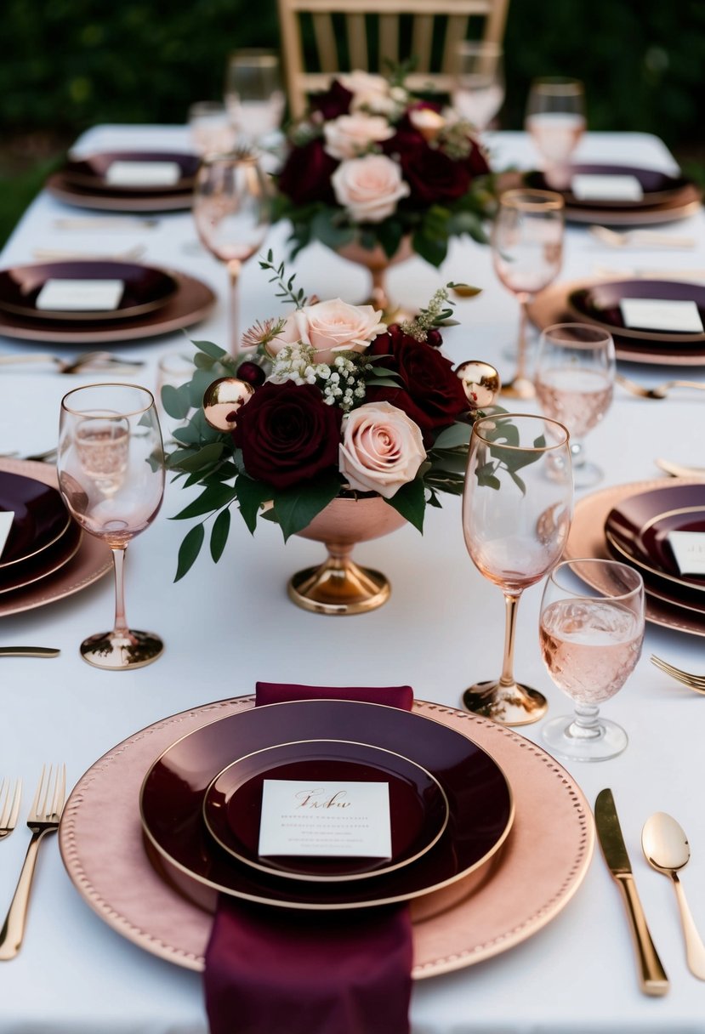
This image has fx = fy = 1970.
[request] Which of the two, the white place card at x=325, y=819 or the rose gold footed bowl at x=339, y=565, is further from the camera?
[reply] The rose gold footed bowl.
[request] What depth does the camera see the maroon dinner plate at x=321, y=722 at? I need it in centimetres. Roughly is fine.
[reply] 133 cm.
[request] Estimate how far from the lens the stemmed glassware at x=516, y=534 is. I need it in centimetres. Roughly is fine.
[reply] 139 cm.
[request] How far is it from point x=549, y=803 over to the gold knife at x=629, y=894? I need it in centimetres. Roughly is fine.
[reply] 8 cm.
